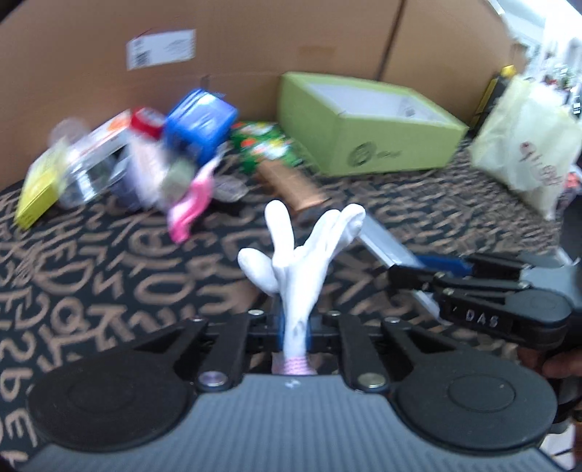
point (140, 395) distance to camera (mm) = 45
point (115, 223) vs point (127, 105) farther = point (127, 105)
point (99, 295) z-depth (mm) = 161
